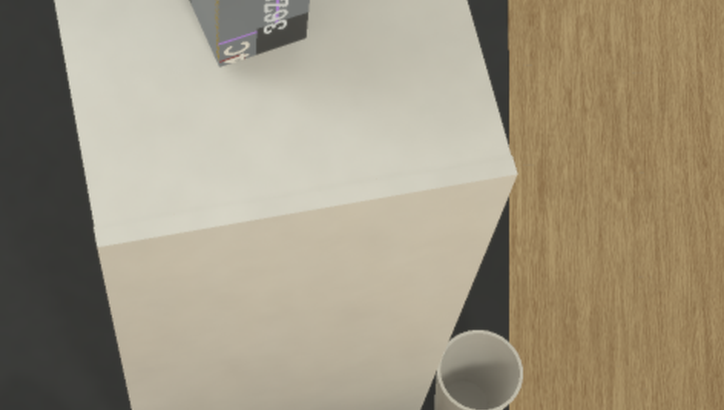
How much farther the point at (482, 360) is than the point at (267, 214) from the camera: 51.0 centimeters.
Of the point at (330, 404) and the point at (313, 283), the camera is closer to the point at (313, 283).
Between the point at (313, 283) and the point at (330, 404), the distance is 32.1 centimeters.
